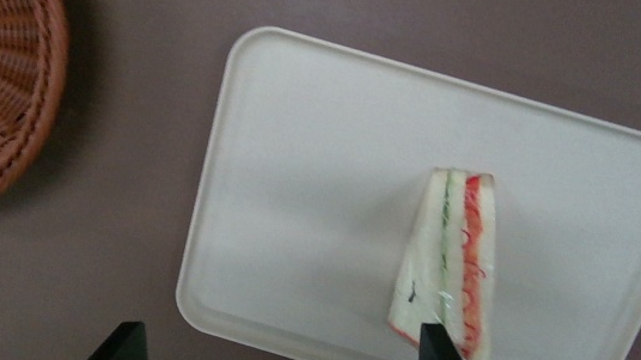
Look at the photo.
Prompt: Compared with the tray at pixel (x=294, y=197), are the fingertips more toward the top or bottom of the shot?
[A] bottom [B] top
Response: [A] bottom

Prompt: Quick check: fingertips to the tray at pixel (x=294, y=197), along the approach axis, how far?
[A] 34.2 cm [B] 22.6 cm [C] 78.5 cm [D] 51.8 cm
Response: [B] 22.6 cm

